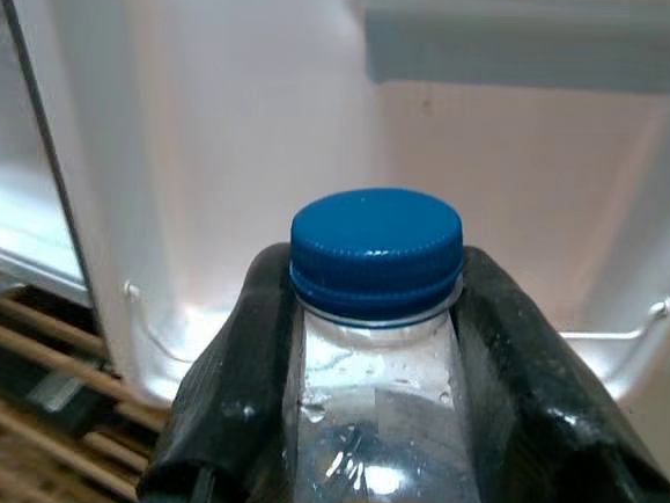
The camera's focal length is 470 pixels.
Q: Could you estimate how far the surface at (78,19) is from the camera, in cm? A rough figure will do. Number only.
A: 19
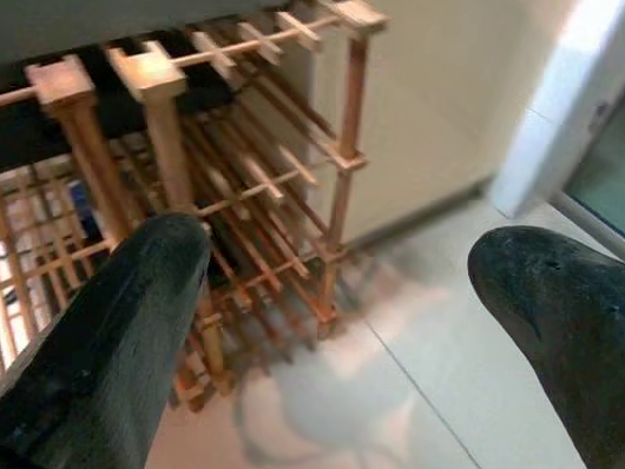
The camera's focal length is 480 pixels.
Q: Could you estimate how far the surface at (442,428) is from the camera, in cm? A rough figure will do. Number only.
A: 83
